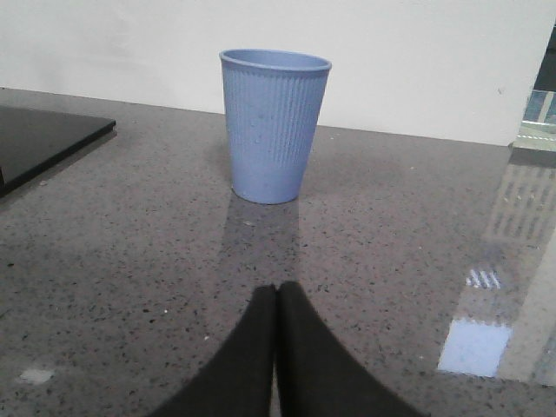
In gripper coordinates, the offset from the fingertips to the light blue ribbed cup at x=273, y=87 is 0.00 m to the left, 0.04 m up and 0.19 m forward.
